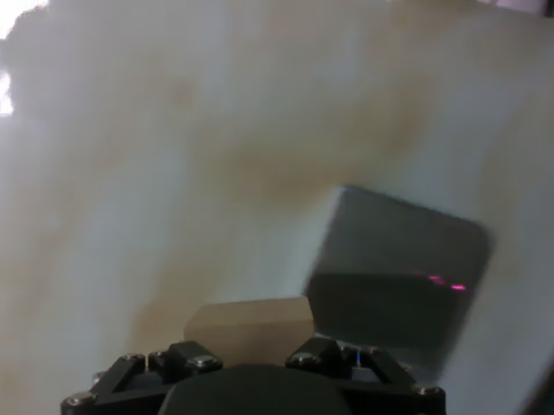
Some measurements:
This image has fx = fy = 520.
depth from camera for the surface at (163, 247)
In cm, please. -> 34.9 cm
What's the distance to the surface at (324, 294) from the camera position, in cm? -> 34.7 cm
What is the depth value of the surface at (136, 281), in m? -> 0.351 m
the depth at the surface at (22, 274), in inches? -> 13.9 in
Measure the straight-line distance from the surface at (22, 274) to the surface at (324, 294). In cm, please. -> 20.6 cm
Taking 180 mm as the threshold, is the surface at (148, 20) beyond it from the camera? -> yes
